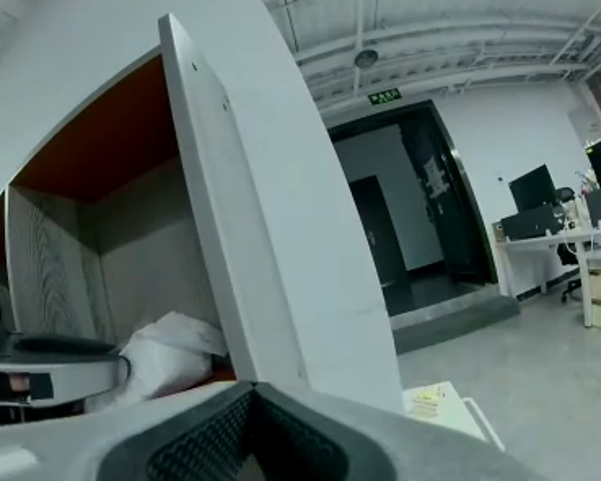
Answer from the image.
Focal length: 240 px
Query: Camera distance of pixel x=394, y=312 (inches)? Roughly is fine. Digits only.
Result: 101
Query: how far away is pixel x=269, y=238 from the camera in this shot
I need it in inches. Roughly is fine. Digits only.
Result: 10
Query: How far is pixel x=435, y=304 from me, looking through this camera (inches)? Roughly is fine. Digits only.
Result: 100
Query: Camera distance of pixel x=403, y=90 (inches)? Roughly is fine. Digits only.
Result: 96
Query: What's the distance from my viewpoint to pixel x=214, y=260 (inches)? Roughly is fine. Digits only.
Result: 5
